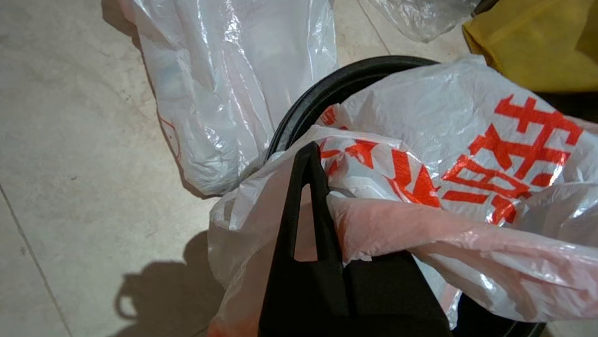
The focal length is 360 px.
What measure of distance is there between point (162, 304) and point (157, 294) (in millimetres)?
15

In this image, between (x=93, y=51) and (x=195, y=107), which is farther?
(x=93, y=51)

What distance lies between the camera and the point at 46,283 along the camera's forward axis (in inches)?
16.54

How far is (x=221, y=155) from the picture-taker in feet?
1.354

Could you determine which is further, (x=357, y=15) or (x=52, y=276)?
(x=357, y=15)

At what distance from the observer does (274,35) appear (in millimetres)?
454

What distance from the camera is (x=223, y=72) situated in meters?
0.420

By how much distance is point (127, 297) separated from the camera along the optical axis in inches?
17.31

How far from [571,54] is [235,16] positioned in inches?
20.74

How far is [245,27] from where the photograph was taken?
0.452m

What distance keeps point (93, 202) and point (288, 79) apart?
0.298 meters

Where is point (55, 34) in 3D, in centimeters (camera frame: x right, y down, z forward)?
(-34.2, -18.7, 48.9)

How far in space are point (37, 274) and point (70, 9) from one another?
0.367 metres

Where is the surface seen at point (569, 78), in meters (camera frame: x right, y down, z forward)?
(0.448, -0.149, 0.592)

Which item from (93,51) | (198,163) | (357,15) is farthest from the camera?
(357,15)

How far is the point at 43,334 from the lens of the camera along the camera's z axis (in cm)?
40.7

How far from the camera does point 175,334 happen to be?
445 millimetres
